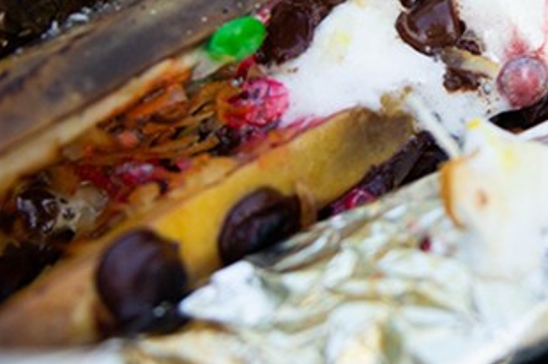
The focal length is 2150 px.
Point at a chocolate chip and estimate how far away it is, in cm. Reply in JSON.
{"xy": [140, 280], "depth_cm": 26.2}
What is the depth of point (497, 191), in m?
0.27
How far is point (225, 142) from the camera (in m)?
0.28
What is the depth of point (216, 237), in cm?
27.1
